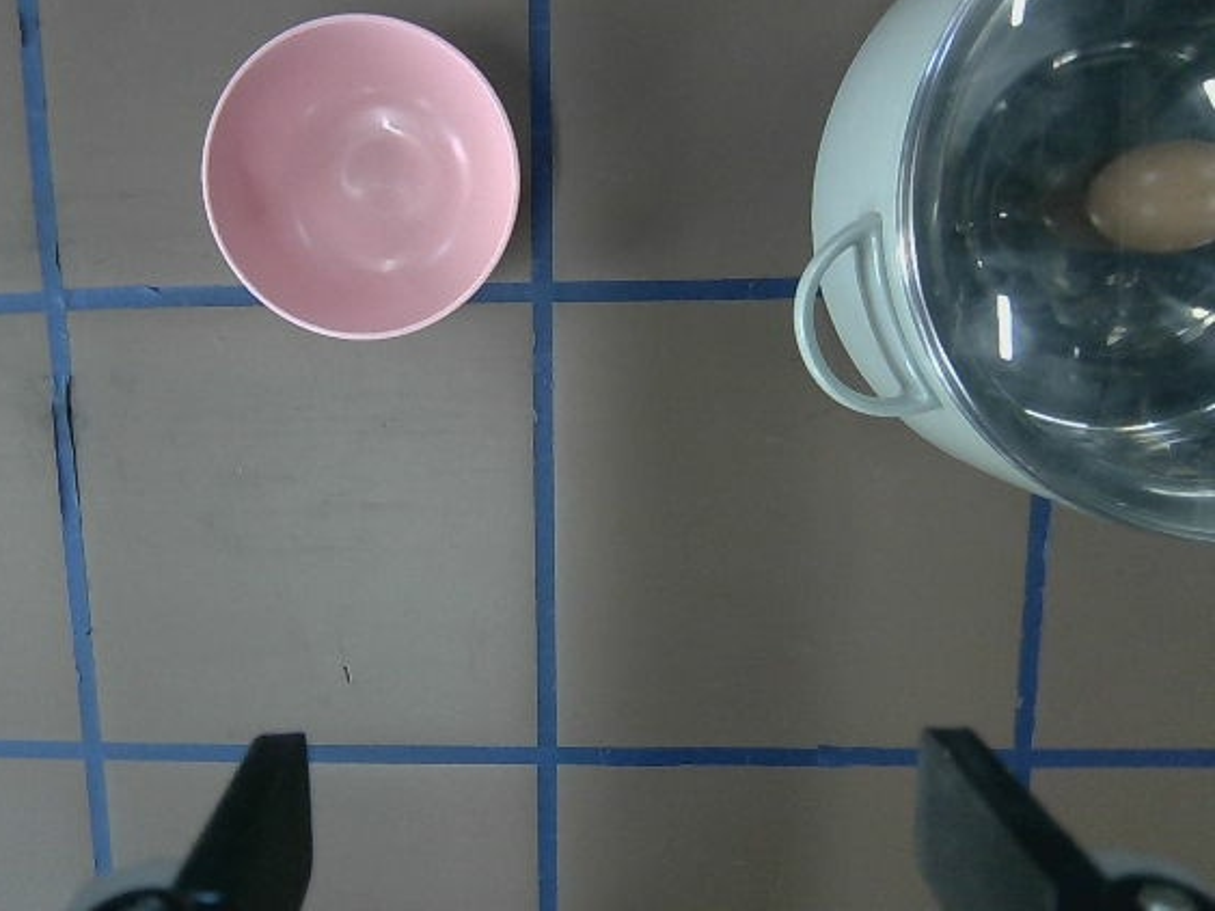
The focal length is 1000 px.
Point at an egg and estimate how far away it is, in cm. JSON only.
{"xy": [1151, 199], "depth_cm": 39.0}
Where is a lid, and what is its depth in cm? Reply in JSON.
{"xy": [1058, 160], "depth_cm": 41.3}
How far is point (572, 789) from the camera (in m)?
0.516
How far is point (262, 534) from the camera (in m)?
0.504
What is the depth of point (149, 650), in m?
0.517
